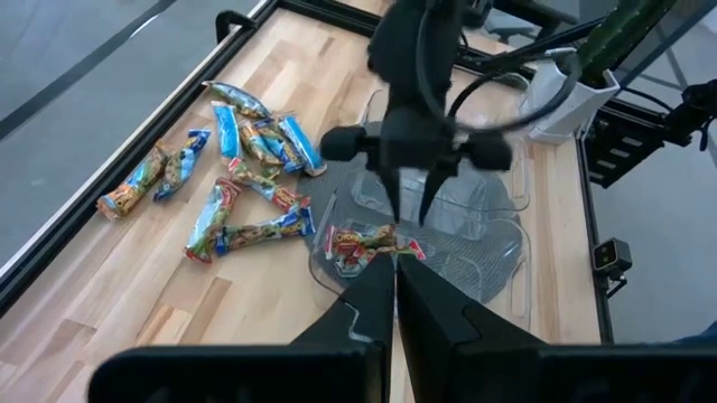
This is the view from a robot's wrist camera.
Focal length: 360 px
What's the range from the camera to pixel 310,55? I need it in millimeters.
approx. 649 mm
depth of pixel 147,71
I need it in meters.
approx. 1.576 m
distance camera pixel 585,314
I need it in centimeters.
approx. 52.4 cm
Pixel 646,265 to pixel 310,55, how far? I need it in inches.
approx. 72.1 in
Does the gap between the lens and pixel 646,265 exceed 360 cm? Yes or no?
no
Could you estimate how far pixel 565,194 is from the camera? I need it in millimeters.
approx. 627 mm
